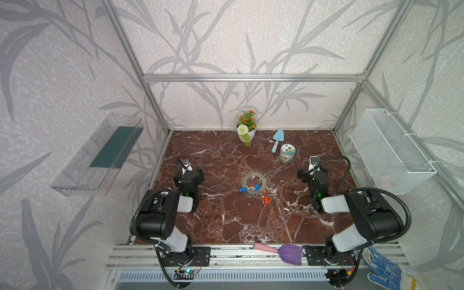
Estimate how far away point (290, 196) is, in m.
0.933
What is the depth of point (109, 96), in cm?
76.4
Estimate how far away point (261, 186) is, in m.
0.960
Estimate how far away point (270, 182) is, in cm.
97.6
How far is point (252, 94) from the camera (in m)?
1.083
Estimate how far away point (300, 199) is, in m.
0.927
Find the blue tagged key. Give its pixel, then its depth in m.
(257, 187), 0.961 m
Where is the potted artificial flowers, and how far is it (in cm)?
(246, 125), 105.1 cm
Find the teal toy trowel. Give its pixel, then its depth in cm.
(279, 135), 119.4 cm
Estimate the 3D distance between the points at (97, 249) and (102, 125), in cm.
48.5
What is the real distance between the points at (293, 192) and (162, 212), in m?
0.675
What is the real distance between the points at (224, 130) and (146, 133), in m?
0.484
